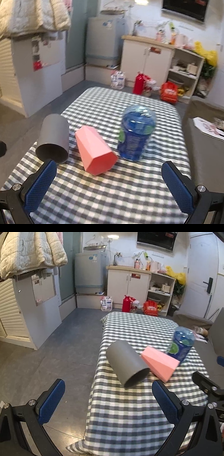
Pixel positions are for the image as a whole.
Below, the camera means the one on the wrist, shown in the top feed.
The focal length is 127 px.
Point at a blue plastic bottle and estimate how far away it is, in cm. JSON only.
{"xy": [136, 132], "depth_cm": 22.4}
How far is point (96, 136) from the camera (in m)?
0.250
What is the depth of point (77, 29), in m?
1.378
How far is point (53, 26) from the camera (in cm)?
74.8
